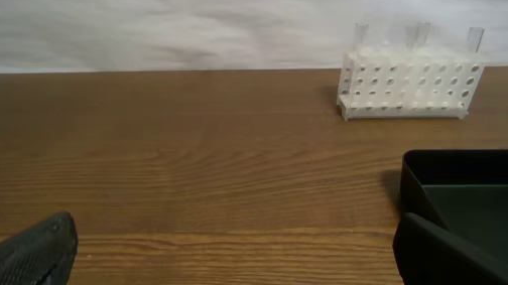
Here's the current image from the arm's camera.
To put the rack seen at 408,85 at the image centre by sliding the object itself, should it move left or right?
a. left
b. right
=> a.
Would the test x < width / 2 evaluate to true for the rack seen at 408,85?
a. yes
b. no
=> b.
